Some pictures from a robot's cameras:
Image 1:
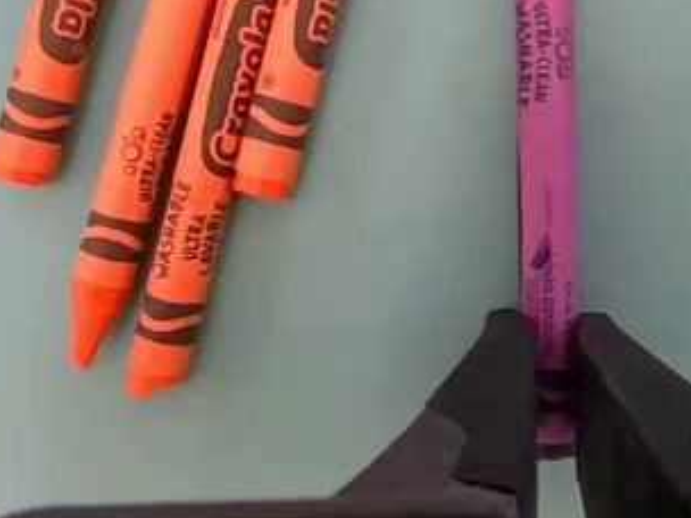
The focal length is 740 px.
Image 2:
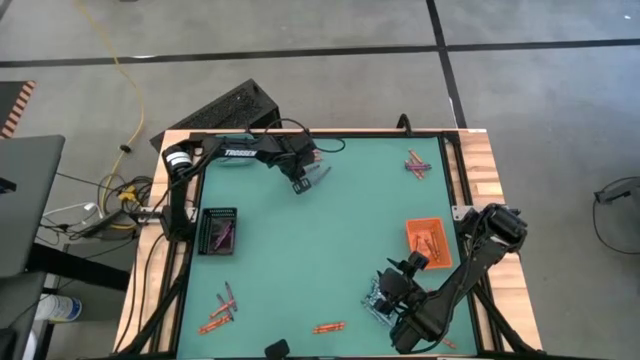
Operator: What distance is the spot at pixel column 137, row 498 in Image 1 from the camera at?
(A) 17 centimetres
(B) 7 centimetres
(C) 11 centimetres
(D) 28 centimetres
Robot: (C) 11 centimetres
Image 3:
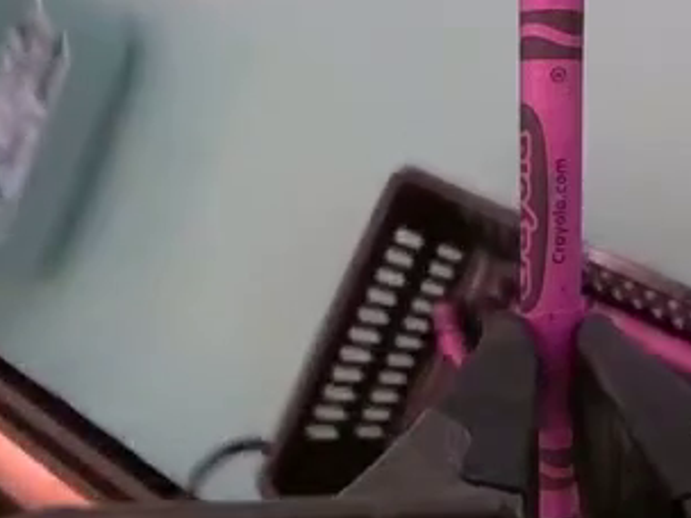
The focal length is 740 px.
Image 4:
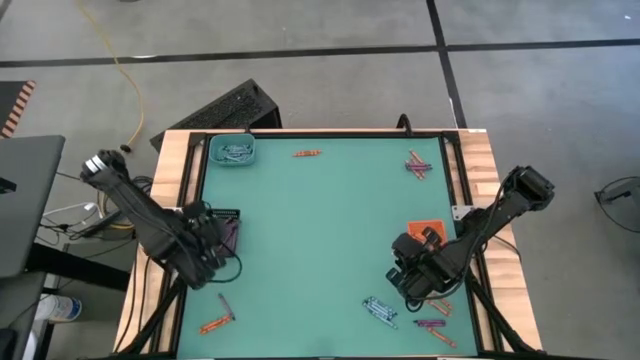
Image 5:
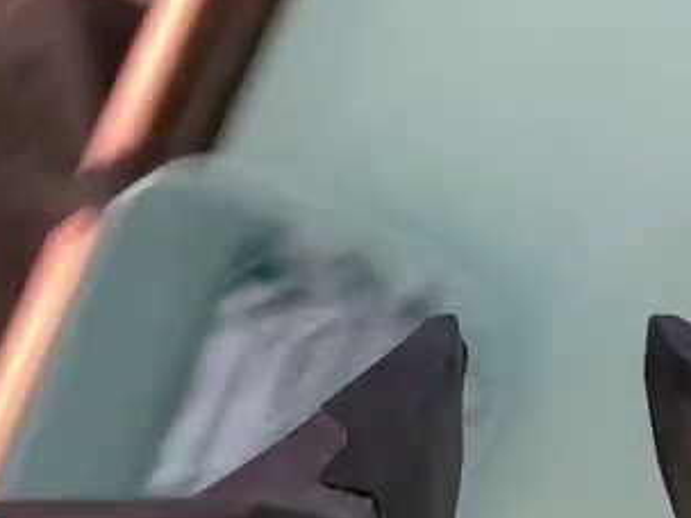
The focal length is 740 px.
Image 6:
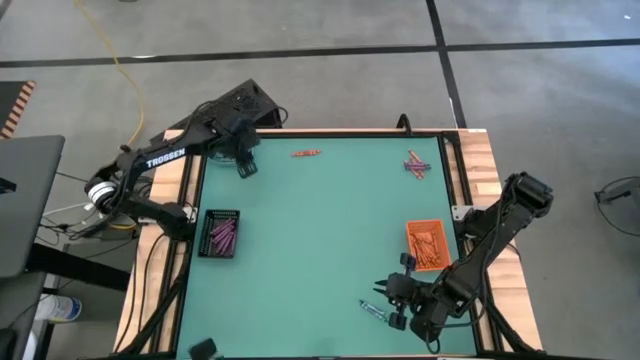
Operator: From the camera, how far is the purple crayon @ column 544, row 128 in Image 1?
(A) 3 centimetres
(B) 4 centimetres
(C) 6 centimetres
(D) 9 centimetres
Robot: (D) 9 centimetres
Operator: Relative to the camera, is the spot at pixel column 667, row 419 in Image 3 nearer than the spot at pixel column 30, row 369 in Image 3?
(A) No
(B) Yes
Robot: (B) Yes
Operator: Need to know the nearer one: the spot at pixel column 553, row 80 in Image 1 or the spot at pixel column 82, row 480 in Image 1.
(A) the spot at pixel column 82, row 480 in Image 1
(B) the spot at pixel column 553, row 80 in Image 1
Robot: (B) the spot at pixel column 553, row 80 in Image 1
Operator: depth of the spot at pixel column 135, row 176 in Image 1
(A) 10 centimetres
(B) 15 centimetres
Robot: (A) 10 centimetres
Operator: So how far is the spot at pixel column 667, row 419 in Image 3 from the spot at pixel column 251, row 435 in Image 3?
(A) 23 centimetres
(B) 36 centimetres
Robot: (A) 23 centimetres
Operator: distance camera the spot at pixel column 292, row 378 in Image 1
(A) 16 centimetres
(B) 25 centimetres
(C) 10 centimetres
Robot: (C) 10 centimetres
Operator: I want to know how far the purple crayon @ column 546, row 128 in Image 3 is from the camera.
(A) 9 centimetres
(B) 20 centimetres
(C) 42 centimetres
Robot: (A) 9 centimetres
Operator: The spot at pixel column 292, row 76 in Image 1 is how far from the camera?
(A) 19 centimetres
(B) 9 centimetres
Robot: (B) 9 centimetres
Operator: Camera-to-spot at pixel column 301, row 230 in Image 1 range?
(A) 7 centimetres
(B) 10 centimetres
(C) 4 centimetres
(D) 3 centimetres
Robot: (B) 10 centimetres
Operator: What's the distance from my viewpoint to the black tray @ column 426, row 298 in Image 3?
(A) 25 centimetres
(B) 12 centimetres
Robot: (A) 25 centimetres
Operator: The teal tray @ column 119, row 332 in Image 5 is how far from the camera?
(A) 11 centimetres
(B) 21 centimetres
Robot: (B) 21 centimetres
